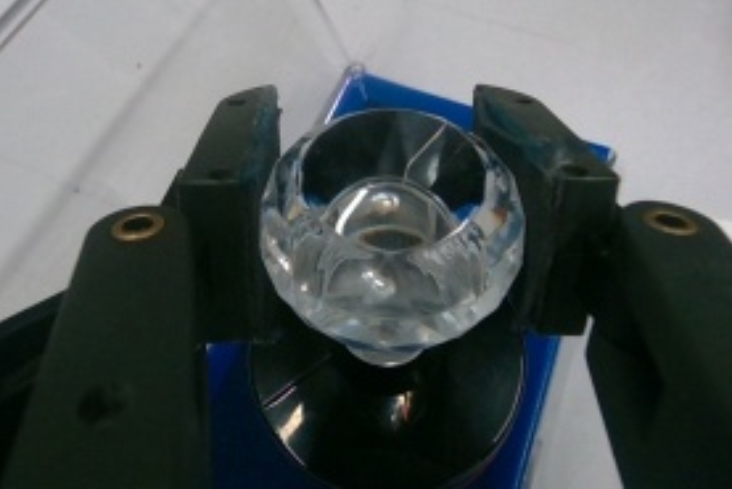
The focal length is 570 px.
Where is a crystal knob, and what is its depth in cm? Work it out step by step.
Position in the image: (389, 204)
Edges: (276, 289), (507, 173)
Span in the image = sqrt((507 - 276)**2 + (289 - 173)**2) = 258 px
Real span ~ 4.2 cm
Depth = focal length * real span / span in the image = 570 * 4.2 / 258 = 9.3 cm
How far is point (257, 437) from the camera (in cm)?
13.3
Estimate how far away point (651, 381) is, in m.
0.067
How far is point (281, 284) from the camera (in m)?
0.088
